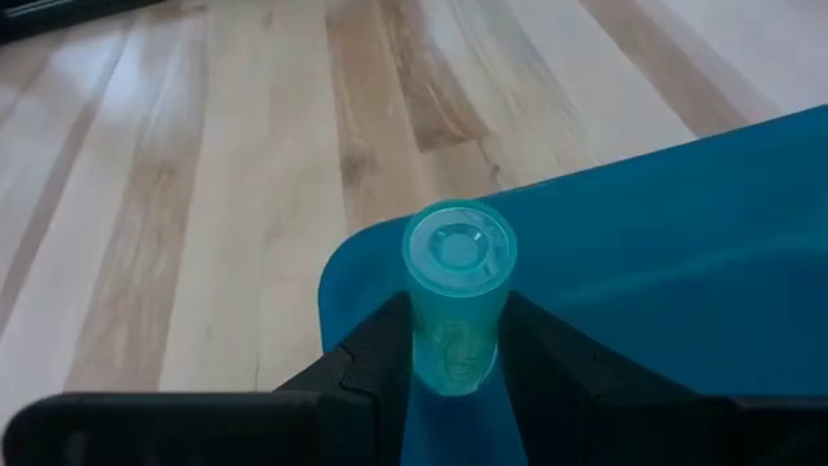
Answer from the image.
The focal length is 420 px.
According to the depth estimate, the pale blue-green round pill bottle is 9.0 centimeters from the camera.
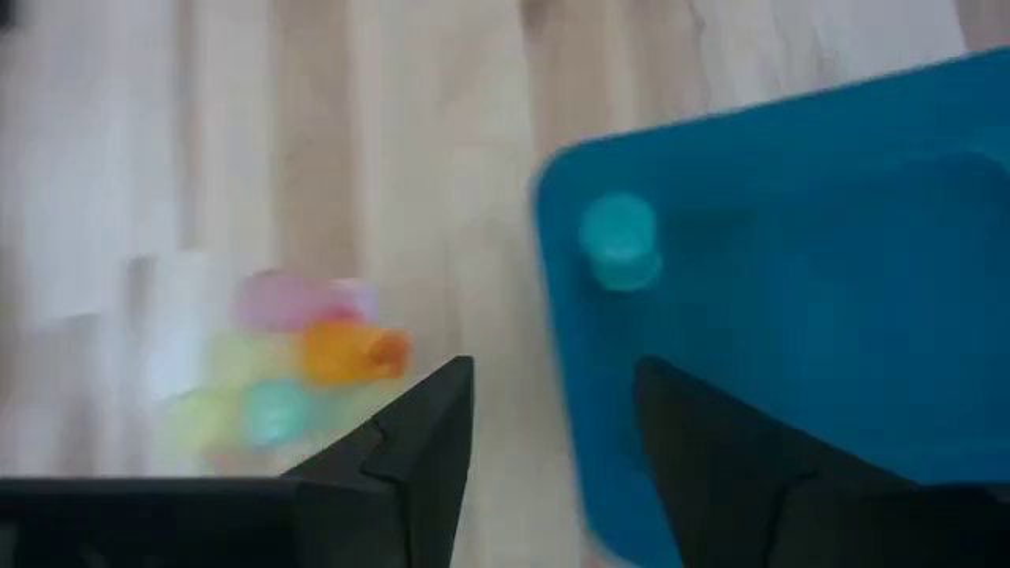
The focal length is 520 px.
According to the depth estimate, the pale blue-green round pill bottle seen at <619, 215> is 15.9 centimeters from the camera.
